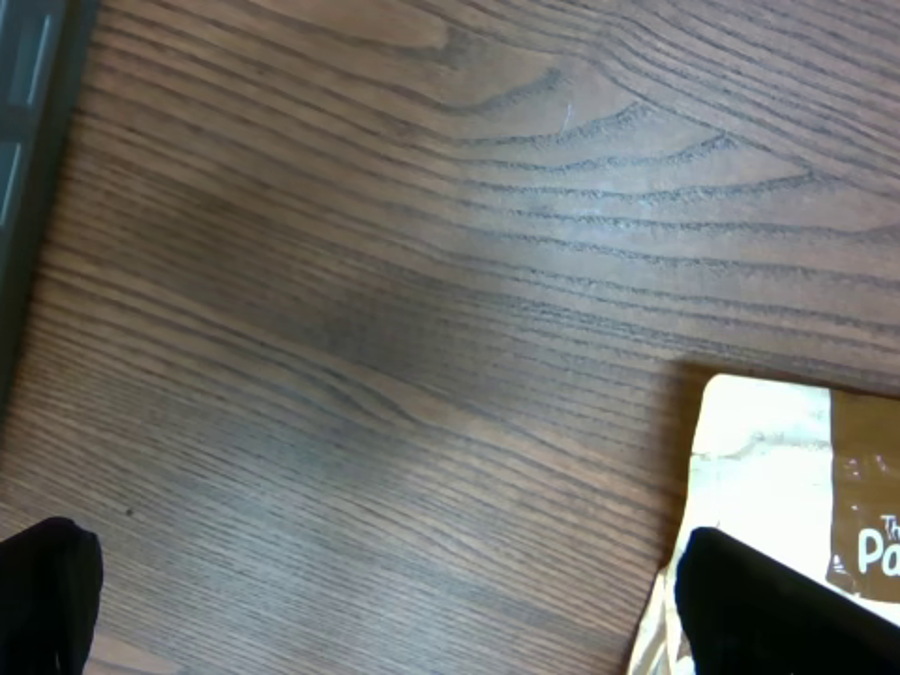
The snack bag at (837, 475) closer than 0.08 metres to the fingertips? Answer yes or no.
no
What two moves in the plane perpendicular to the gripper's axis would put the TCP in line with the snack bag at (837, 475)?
right 0.149 metres, down 0.054 metres
